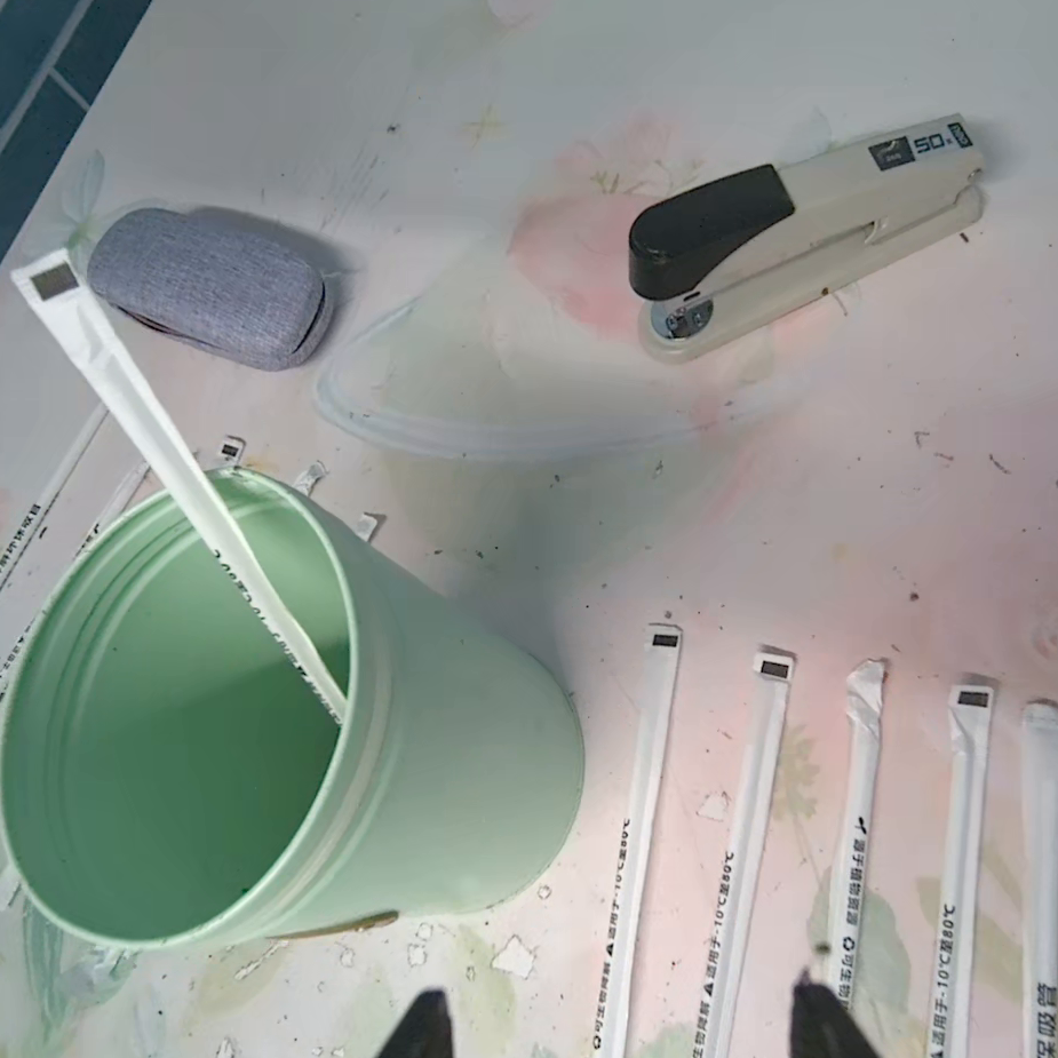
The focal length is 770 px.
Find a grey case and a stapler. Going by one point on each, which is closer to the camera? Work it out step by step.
Grey case: pixel (205, 278), depth ≈ 41.1 cm
Stapler: pixel (762, 240), depth ≈ 31.3 cm
Compare the depths: 31.3 < 41.1
Answer: stapler
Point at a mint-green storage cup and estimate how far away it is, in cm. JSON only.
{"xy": [442, 793], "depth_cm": 20.9}
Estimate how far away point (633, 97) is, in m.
0.417
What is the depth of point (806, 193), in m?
0.309
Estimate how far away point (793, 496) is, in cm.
32.3
